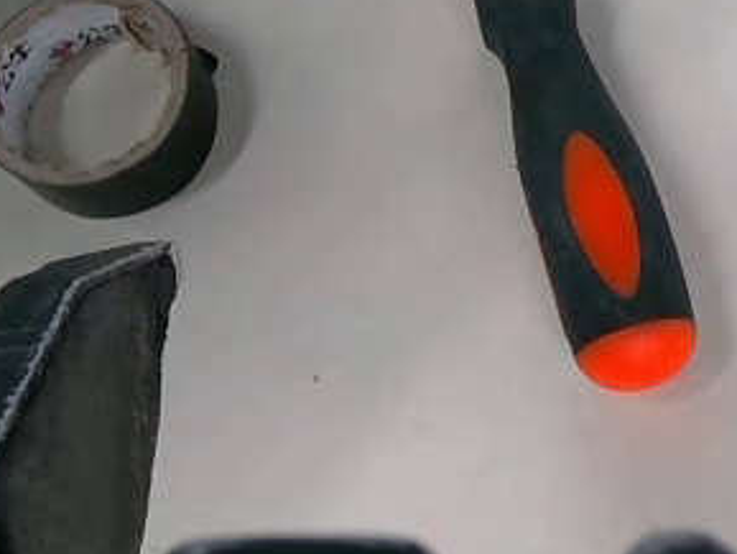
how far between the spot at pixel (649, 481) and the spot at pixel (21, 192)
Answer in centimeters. roughly 14.5 cm
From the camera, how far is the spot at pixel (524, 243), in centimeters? The spot at pixel (524, 243) sits about 19.6 cm away.
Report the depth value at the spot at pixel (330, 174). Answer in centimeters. That's 20.8 cm.
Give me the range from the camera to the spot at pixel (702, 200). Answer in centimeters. I'd say 18.9 cm.
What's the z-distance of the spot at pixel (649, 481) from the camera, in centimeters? Roughly 17.7 cm from the viewpoint.
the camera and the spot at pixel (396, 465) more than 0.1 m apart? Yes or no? yes
